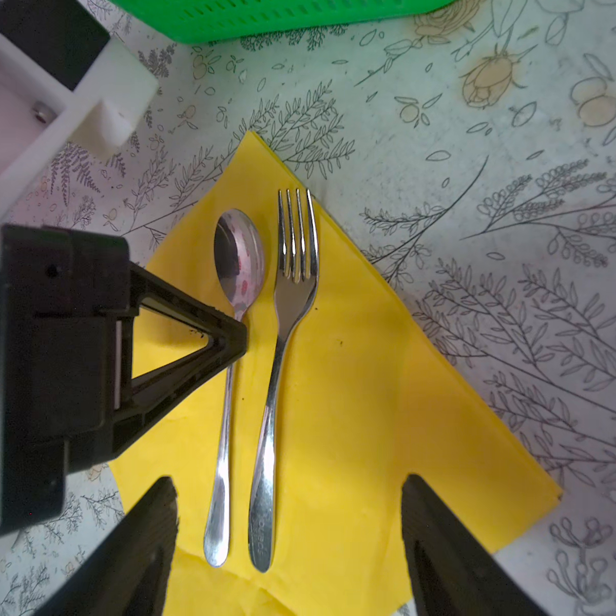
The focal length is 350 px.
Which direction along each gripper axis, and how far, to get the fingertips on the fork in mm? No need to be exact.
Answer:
right 6 millimetres / up 19 millimetres / forward 88 millimetres
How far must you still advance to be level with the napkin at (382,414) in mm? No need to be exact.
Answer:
42 millimetres
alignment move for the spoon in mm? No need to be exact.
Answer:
left 21 millimetres / up 34 millimetres
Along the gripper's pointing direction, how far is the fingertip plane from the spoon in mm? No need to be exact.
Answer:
91 millimetres
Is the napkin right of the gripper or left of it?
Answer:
right
